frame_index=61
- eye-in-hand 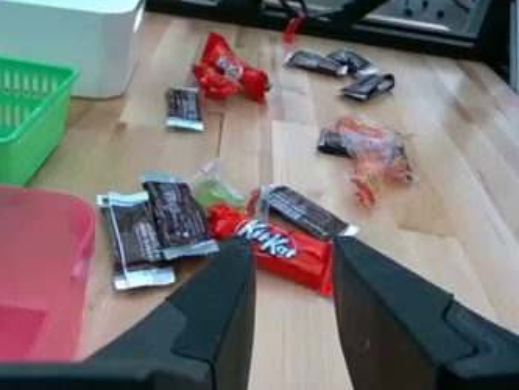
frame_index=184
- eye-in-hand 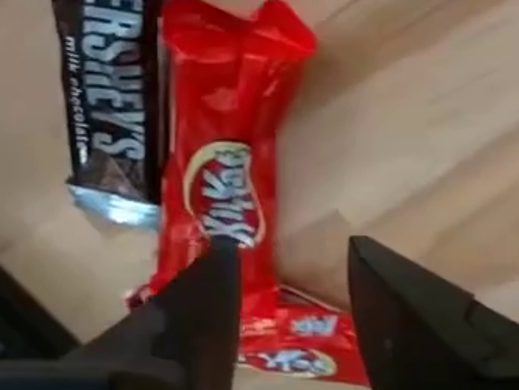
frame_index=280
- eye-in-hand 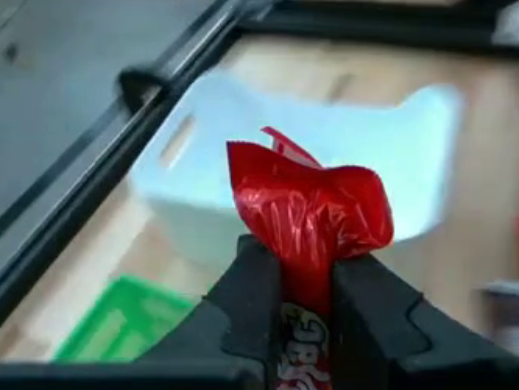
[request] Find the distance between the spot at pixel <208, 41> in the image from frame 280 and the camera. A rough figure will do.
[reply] 557 millimeters
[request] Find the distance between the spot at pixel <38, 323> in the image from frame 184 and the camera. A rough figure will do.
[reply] 176 millimeters
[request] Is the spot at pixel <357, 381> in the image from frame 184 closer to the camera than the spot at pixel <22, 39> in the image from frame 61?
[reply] yes
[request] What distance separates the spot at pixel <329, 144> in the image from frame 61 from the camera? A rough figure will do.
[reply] 427 millimeters
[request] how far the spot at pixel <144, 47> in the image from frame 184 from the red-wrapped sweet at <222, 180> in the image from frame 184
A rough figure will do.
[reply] 36 millimeters
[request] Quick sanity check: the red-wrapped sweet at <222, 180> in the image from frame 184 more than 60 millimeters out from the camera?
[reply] yes
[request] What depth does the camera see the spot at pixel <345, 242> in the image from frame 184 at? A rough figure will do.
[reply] 143 millimeters
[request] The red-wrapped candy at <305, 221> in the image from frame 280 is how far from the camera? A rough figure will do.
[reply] 93 millimeters
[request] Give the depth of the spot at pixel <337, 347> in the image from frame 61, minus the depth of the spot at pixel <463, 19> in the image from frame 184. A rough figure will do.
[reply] 157 millimeters
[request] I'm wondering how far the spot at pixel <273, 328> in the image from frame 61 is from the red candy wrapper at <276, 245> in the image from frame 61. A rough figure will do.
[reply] 50 millimeters
